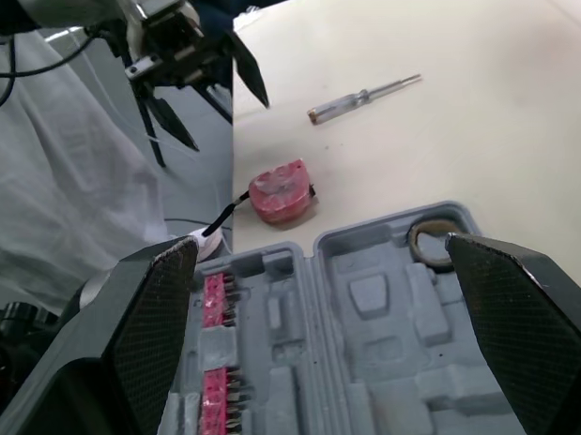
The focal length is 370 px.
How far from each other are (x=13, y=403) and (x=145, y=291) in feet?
0.08

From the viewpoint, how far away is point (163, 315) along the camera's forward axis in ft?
0.25

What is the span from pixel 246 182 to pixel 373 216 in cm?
14.5

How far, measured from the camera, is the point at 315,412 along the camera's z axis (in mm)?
220

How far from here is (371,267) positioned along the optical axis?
28.2 centimetres

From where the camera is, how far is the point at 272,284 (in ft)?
0.98

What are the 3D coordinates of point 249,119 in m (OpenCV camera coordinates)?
(-0.052, -0.122, 0.457)

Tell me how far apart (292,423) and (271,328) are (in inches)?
2.69

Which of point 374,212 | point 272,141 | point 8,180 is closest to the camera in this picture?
point 374,212

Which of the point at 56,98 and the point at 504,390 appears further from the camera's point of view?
the point at 56,98

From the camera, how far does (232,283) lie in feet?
1.00

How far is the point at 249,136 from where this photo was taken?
17.24 inches

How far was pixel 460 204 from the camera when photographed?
0.28 m

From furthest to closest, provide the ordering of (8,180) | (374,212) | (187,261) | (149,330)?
(8,180) > (374,212) > (187,261) > (149,330)

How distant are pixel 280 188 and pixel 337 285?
0.369 ft

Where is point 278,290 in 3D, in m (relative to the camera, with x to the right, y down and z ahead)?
(-0.010, 0.058, 0.292)

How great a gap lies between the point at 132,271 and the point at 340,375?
0.19 m

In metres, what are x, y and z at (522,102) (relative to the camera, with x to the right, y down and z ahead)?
(0.220, -0.109, 0.345)

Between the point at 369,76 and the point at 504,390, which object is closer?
the point at 504,390

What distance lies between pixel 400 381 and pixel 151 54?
1.017ft

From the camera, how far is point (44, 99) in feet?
2.17

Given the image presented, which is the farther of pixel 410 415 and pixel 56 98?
pixel 56 98

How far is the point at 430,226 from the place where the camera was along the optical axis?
28.1 cm
